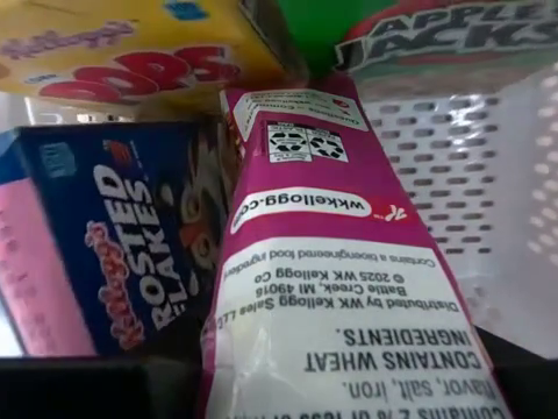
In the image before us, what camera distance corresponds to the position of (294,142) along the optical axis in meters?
0.09

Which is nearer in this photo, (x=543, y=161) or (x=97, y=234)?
(x=97, y=234)

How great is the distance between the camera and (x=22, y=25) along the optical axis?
81mm

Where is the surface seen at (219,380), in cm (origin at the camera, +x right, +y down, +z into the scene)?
(-0.8, 2.4, 5.2)

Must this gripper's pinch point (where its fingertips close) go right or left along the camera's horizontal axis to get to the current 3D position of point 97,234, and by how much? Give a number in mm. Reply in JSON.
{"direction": "left", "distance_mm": 46}

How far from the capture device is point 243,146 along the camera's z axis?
0.10m

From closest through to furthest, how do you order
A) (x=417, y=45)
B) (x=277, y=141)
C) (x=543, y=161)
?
(x=277, y=141)
(x=417, y=45)
(x=543, y=161)

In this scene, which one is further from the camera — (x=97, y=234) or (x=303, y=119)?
(x=303, y=119)

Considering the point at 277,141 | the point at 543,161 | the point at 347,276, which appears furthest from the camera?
the point at 543,161

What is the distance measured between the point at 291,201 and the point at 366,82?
78 millimetres

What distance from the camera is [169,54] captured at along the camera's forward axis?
98 millimetres

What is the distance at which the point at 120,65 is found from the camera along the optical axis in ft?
0.34

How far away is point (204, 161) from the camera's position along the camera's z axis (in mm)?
122

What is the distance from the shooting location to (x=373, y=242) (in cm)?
6.8

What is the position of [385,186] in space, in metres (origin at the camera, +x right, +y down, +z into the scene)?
(0.022, -0.005, 0.080)

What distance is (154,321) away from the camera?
0.09 metres

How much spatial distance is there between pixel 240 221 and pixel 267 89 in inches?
2.49

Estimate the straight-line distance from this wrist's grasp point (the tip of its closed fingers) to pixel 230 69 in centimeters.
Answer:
6.5

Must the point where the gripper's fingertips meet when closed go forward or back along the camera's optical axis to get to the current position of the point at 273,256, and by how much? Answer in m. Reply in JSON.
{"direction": "back", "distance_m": 0.046}

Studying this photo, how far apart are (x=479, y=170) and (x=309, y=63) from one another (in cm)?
9.5

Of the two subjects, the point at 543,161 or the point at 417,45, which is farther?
the point at 543,161

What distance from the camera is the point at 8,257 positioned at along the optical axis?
6.7 cm

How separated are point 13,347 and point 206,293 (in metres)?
0.05

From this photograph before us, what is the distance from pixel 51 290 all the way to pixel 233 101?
0.07m

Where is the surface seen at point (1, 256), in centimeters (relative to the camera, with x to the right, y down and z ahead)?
(-5.1, 0.9, 6.7)

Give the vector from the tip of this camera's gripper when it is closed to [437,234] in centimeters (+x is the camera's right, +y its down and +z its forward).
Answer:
(6.5, -0.9, 6.5)
